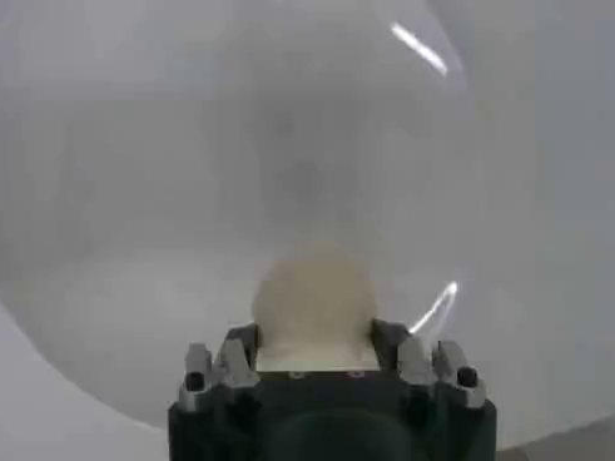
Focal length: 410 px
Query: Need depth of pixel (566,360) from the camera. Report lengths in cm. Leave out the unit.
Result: 35.8
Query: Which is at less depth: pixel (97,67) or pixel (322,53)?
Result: pixel (97,67)
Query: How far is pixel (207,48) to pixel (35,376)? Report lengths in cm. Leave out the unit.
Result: 22.3
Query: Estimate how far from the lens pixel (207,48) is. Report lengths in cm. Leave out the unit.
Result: 24.8
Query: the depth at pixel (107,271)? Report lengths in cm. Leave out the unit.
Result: 24.0
